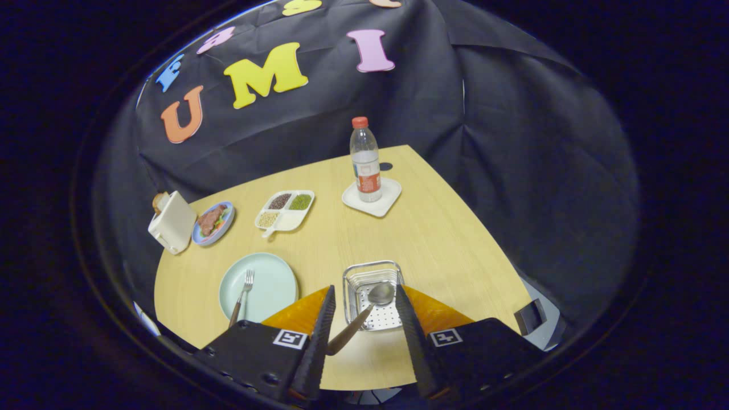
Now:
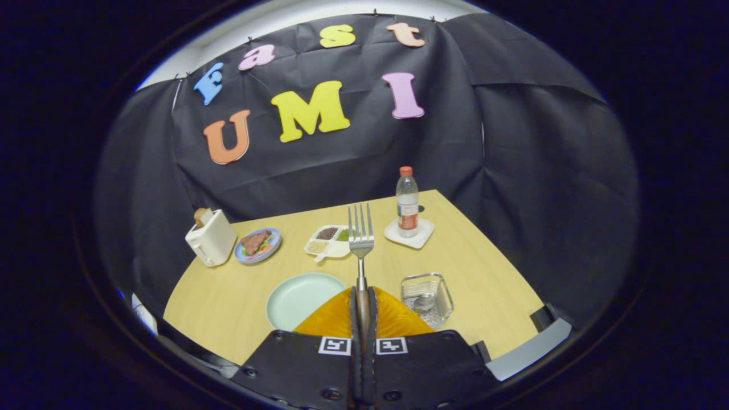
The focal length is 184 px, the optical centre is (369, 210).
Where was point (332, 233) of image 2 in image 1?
[285, 200]
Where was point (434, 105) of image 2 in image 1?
[407, 61]
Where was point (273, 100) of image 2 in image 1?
[226, 71]
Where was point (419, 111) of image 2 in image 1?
[389, 65]
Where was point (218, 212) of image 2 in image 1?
[174, 194]
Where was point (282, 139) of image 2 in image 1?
[235, 106]
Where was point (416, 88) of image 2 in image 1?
[386, 44]
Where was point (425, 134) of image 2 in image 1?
[396, 89]
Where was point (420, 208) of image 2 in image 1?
[385, 166]
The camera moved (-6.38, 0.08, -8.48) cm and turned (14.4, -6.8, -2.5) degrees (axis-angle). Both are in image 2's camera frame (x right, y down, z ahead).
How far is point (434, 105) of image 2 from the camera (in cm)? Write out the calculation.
Match in image 1: (407, 61)
Lens distortion: too large to triangulate
Depth by eye ~ 74.6 cm
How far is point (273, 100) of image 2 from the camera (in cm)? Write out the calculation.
Match in image 1: (226, 71)
Lens distortion: too large to triangulate
Depth by eye ~ 63.9 cm
